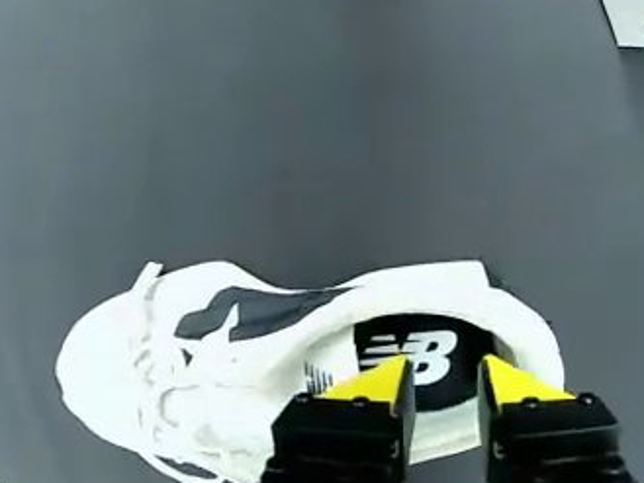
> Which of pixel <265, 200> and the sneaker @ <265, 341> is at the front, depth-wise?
The sneaker @ <265, 341>, by the look of it.
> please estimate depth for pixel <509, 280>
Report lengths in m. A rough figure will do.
That's 0.24 m.
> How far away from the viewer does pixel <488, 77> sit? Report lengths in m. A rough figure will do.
Pixel <488, 77> sits about 0.24 m away.
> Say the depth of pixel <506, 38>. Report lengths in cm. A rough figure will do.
Depth: 24 cm.
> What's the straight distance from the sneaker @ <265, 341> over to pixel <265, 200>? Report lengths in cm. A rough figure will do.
About 11 cm.
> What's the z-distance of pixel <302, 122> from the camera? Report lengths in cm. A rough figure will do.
That's 25 cm.
